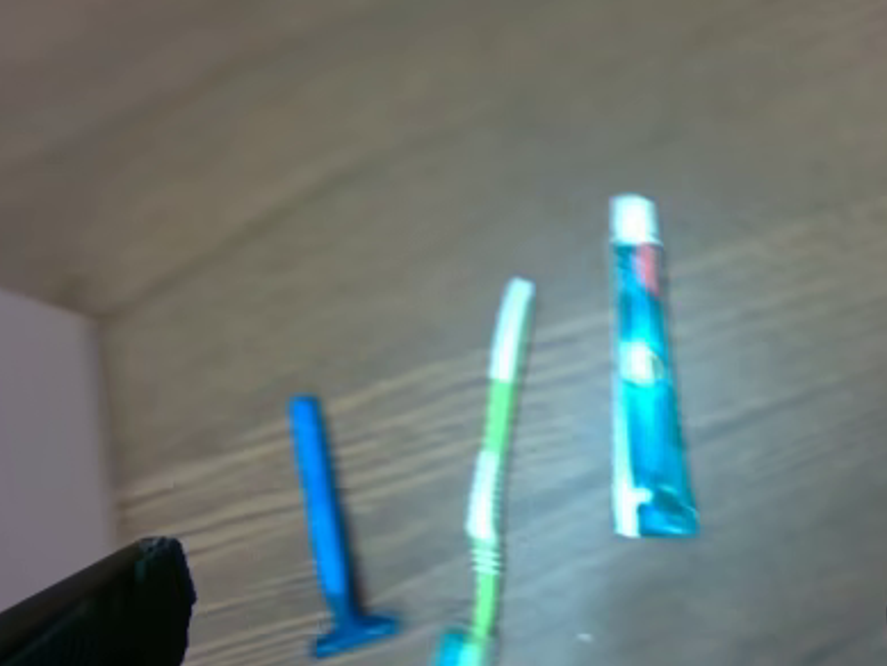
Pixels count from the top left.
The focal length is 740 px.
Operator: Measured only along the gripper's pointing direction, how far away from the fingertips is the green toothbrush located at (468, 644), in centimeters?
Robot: 14.7 cm
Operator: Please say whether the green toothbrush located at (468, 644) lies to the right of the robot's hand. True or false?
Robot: false
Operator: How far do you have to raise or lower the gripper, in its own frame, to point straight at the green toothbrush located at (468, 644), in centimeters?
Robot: 17.9 cm down
